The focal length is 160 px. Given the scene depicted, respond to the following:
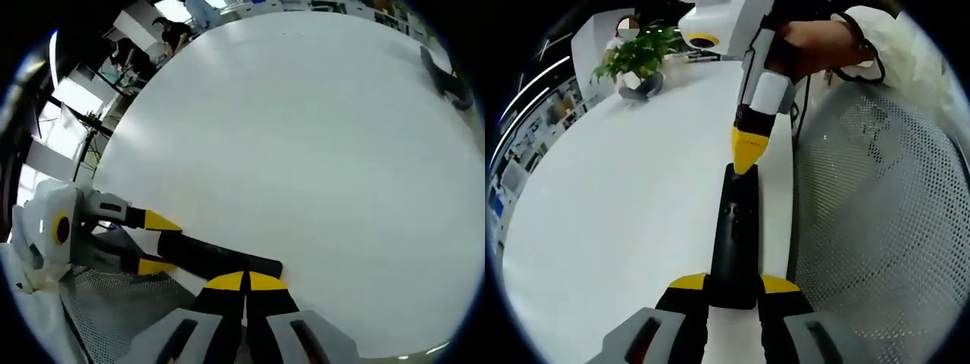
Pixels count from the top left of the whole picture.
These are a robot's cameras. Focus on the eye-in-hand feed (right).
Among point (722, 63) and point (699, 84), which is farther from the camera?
point (722, 63)

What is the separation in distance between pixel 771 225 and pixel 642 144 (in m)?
0.25

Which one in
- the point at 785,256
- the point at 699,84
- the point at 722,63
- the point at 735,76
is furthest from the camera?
the point at 722,63

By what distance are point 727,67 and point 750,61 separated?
88.2cm

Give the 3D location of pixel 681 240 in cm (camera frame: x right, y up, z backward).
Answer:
(-5.3, -4.3, -14.4)

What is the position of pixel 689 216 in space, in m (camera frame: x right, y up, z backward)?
(-0.048, -0.022, -0.160)

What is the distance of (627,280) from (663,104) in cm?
43.4

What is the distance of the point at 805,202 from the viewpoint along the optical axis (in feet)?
0.58

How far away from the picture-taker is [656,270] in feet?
0.41

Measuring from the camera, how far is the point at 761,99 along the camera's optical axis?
0.10 metres

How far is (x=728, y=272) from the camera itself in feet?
0.35

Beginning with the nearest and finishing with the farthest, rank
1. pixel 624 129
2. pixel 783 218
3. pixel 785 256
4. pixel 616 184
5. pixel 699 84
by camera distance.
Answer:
pixel 785 256 → pixel 783 218 → pixel 616 184 → pixel 624 129 → pixel 699 84

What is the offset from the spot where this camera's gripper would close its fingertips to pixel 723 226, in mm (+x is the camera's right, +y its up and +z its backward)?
(-7, 25, -5)

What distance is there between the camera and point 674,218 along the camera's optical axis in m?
0.16

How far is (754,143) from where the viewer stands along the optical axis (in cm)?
12.5

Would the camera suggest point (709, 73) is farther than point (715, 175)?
Yes

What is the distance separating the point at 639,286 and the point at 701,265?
67mm

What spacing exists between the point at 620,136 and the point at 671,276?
1.059 feet

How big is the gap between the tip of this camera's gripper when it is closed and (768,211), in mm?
63

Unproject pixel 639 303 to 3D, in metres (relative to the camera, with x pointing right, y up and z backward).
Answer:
(-0.089, -0.100, -0.103)

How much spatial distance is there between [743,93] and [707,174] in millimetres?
106

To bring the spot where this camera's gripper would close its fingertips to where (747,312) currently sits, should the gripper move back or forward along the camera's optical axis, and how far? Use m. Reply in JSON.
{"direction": "back", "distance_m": 0.021}

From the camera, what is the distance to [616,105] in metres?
0.45

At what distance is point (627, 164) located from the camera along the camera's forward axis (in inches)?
8.39

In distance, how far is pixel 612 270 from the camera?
11.8cm

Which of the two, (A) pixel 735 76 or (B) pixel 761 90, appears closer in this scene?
(B) pixel 761 90

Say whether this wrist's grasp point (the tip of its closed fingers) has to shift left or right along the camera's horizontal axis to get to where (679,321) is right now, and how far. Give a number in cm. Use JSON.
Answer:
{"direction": "left", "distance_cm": 2.2}
